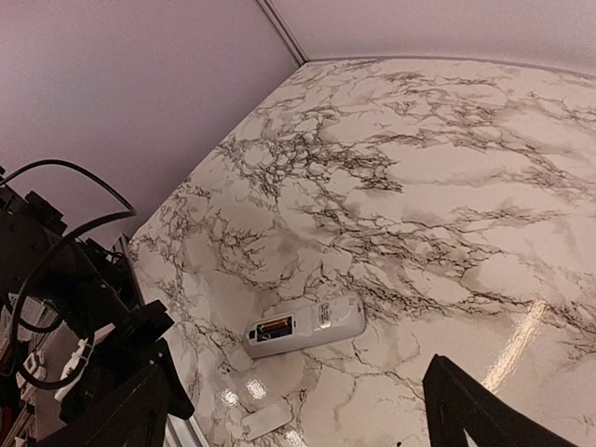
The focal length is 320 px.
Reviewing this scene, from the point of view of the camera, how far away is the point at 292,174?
53.2cm

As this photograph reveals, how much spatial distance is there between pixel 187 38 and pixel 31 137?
46.7 centimetres

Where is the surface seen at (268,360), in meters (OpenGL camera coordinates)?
(-0.025, -0.156, -0.337)

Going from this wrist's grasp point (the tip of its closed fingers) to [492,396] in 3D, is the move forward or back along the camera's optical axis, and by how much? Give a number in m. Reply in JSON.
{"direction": "back", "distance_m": 0.028}

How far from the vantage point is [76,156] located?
2.147 ft

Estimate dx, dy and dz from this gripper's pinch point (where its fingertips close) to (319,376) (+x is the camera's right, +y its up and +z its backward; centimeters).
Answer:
(2.7, -10.4, -20.1)

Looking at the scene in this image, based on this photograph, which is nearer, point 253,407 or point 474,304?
point 474,304

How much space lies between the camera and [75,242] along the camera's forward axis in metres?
0.254

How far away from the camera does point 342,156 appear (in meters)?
0.492

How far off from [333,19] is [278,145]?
37.7 cm

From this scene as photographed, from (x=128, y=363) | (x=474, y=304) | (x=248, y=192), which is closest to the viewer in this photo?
(x=128, y=363)

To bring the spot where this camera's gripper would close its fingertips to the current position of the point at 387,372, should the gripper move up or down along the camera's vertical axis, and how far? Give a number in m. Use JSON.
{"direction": "down", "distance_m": 0.087}

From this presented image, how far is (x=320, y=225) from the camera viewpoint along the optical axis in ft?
1.391

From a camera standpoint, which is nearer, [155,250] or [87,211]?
[155,250]

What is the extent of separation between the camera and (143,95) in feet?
2.316

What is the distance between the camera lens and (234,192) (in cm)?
59.9

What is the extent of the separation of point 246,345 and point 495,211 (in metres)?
0.314

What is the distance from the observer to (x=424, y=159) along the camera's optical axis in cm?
39.5

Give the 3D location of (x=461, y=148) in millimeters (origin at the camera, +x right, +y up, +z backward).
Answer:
(222, 95, -371)

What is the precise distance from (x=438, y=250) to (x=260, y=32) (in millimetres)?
815

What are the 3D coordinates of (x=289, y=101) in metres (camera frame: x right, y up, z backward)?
(-0.004, 0.289, -0.736)

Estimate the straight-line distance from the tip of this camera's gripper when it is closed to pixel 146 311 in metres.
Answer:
0.206

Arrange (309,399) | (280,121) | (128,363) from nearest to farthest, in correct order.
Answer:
(128,363)
(309,399)
(280,121)

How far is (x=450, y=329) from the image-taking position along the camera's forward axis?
0.838ft

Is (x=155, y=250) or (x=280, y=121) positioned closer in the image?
(x=155, y=250)

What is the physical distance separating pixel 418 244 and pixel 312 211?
0.549 feet

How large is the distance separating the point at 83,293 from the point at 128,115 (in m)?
0.612
